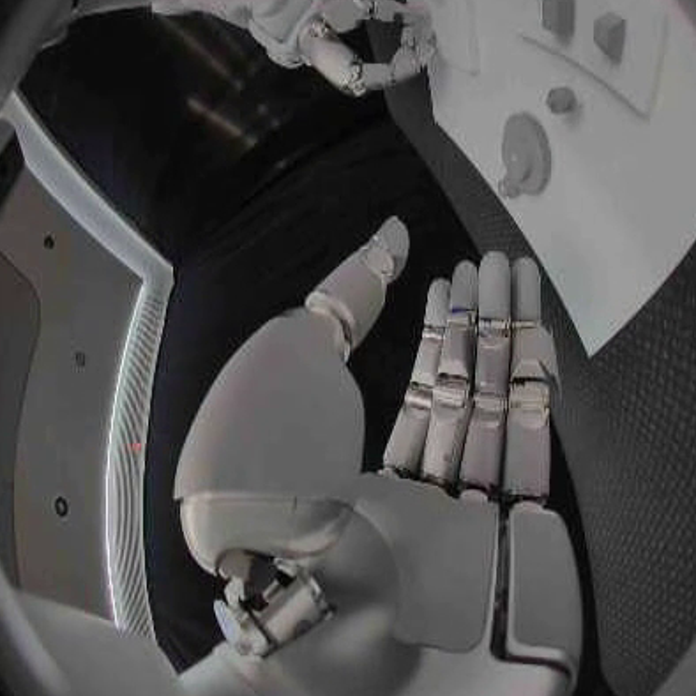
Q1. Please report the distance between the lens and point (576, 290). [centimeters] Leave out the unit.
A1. 15.3

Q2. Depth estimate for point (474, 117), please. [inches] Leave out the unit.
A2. 8.5

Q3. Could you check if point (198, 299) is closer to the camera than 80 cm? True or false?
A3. False

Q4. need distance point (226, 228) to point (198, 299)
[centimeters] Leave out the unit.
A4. 51.6

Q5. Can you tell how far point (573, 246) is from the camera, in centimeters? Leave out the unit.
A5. 14.0

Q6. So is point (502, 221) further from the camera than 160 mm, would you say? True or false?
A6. True

